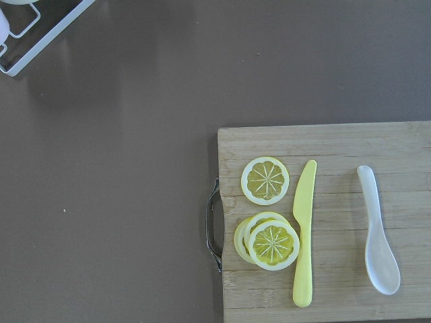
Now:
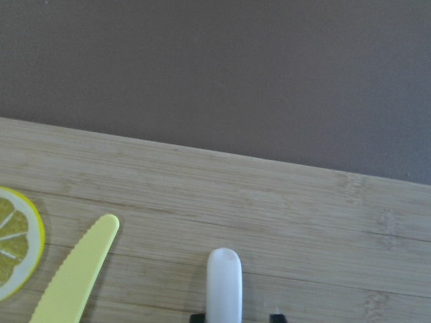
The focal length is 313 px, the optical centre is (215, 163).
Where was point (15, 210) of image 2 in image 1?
[274, 165]
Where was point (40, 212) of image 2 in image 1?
[283, 164]
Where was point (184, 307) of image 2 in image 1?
[349, 191]
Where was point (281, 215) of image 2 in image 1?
[384, 147]
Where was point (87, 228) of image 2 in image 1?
[303, 167]
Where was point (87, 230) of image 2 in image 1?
[304, 168]
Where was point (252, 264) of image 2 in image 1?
[375, 170]
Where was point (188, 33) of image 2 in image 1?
[319, 61]
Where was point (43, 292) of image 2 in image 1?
[294, 194]
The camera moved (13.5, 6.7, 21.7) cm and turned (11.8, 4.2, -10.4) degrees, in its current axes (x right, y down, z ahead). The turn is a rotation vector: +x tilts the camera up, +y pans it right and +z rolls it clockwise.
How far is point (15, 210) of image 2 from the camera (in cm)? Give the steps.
Match in image 1: (274, 165)
Lens distortion: small
Without the rotation = (274, 165) rotated by (-11.8, -4.2, 10.4) degrees = (245, 239)
Parallax in x = 245 - 15 = 230 px
Pixels from centre = 245 - 215 = 30 px
Depth = (focal length * move right - pixels from centre * move ahead) / parallax = (313 * 13.5 - 30 * 21.7) / 230 = (4225.5 - 651) / 230 = 3574.5 / 230 = 15.5 cm
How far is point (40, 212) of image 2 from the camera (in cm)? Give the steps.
Match in image 1: (283, 164)
Lens distortion: small
Without the rotation = (283, 164) rotated by (-11.8, -4.2, 10.4) degrees = (254, 239)
Parallax in x = 254 - 40 = 214 px
Pixels from centre = 254 - 215 = 39 px
Depth = (focal length * move right - pixels from centre * move ahead) / parallax = (313 * 13.5 - 39 * 21.7) / 214 = (4225.5 - 846.3) / 214 = 3379.2 / 214 = 15.8 cm
